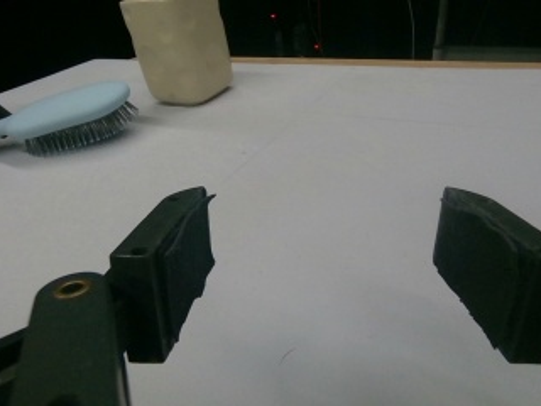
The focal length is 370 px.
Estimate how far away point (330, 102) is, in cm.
37.0
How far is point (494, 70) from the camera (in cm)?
38.6
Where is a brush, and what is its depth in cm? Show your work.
Location: (78, 117)
Edge pixels: (27, 107), (42, 155)
Size in the image = √((42 - 27)² + (155 - 107)²) = 50 px
Actual size ≈ 4.6 cm
Distance = focal length · actual size / size in the image = 370 · 4.6 / 50 = 34.0 cm
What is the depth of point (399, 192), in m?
0.233
